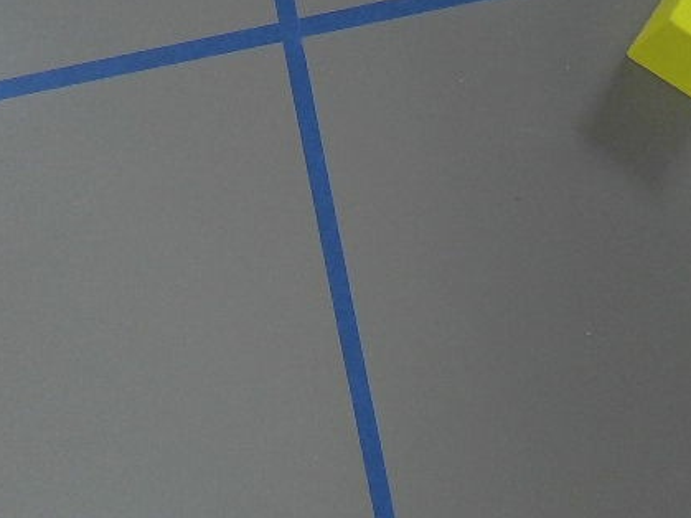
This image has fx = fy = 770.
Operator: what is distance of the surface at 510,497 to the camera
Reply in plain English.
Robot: Maybe 39.3cm.
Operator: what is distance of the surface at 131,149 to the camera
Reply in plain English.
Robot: Maybe 39.6cm.
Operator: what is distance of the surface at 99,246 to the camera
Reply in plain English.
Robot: Maybe 39.5cm.
